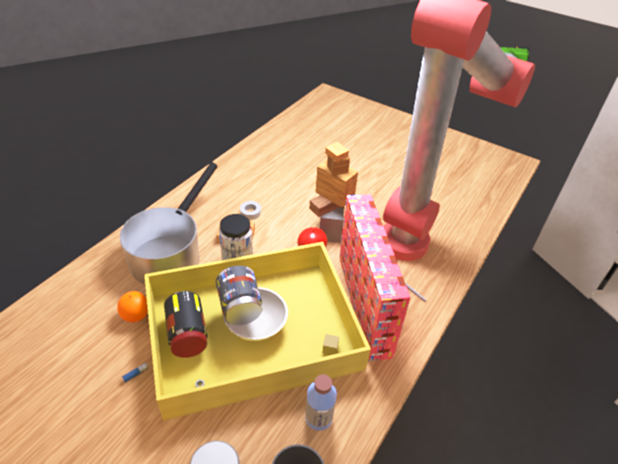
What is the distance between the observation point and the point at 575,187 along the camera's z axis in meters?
2.014

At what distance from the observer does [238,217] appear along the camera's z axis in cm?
114.7

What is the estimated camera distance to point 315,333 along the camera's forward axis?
43.03 inches

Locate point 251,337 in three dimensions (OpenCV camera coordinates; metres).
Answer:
(-0.114, 0.211, 1.022)

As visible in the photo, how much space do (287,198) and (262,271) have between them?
295 mm

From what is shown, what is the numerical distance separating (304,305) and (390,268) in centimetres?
25.7

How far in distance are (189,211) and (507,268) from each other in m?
1.475

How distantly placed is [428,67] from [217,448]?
30.08 inches

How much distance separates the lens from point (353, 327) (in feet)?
3.423

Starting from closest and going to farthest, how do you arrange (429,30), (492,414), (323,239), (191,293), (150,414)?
(429,30)
(150,414)
(191,293)
(323,239)
(492,414)

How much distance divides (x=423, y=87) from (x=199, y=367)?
0.694 m

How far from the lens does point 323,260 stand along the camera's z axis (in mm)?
1181

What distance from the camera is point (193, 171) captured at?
261.2 centimetres

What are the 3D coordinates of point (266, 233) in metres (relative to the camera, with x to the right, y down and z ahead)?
(-0.107, 0.004, 1.310)

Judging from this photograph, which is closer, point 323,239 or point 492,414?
point 323,239

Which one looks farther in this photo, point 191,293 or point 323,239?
point 323,239

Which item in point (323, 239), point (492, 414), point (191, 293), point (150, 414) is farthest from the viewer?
point (492, 414)

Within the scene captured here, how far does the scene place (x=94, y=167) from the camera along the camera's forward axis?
2597 mm

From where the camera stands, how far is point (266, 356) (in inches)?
41.19

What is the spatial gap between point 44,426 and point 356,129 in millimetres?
1206

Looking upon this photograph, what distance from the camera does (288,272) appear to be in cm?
121.4

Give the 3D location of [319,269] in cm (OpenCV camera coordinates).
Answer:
(2.4, 8.9, 122.6)
